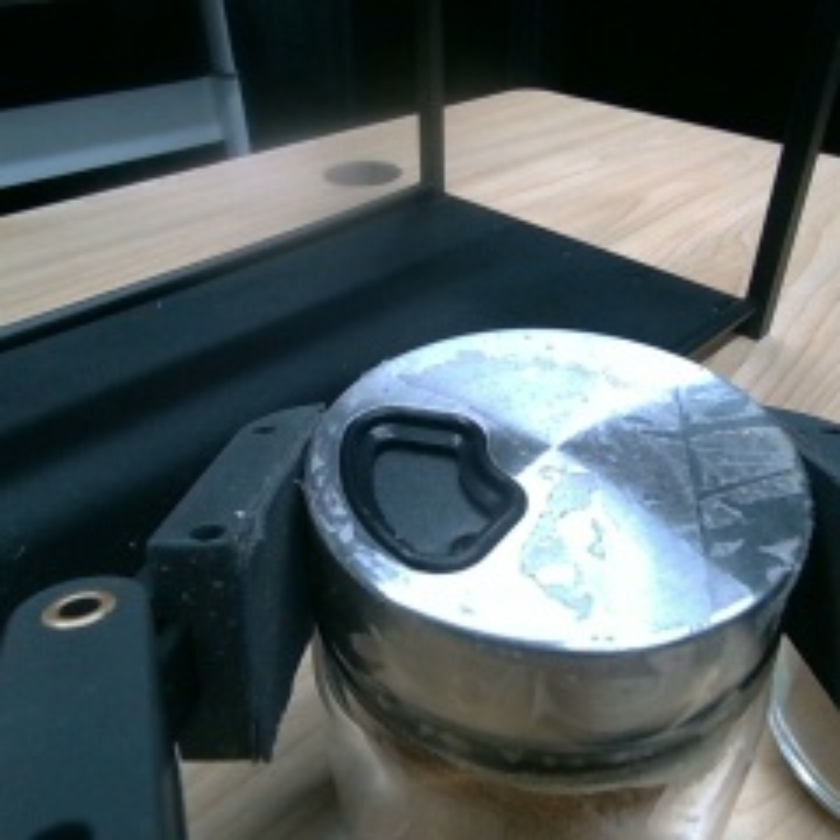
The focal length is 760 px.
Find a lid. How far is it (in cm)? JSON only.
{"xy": [561, 509], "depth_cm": 7.3}
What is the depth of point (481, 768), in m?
0.070
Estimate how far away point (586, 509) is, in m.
0.073
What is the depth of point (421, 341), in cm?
25.5
